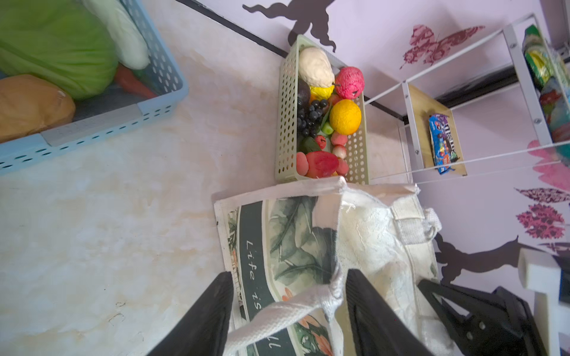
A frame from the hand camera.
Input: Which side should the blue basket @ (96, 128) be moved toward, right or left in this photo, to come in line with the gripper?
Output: right
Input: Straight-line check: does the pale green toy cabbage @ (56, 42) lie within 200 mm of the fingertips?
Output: no
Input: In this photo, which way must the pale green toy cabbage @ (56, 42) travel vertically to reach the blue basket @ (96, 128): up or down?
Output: down
